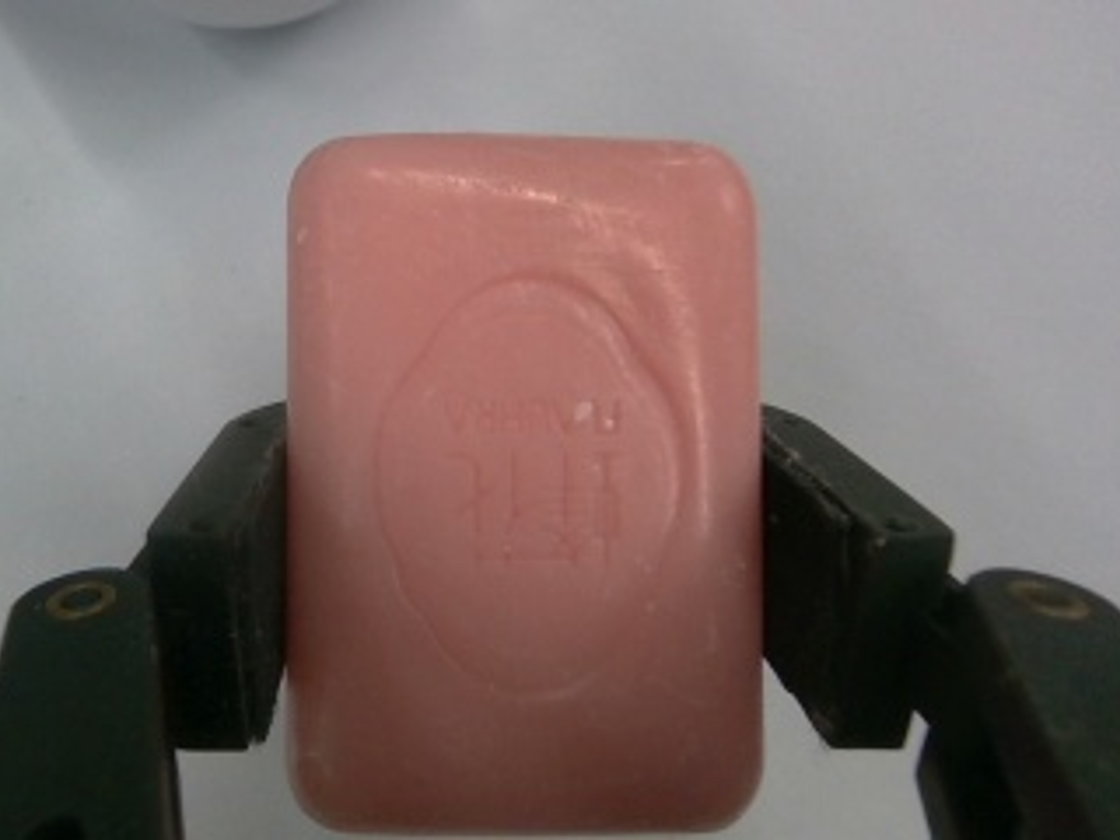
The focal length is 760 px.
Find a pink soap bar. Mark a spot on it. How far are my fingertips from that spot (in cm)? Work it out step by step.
Where the fingertips would meet: at (510, 463), depth ≈ 11.2 cm
Pink soap bar: at (526, 400), depth ≈ 8.0 cm
Forward = object depth − fingertip depth = 8.0 − 11.2 = -3.2 cm
Right of the fingertips ≈ -0.1 cm
Down from the fingertips ≈ -0.8 cm
Straight-line distance = √(forward² + right² + down²) = √((-3.2)² + (-0.1)² + (-0.8)²) = 3.3 cm
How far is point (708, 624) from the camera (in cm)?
8.0
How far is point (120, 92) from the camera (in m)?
0.160
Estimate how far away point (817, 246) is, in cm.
16.5
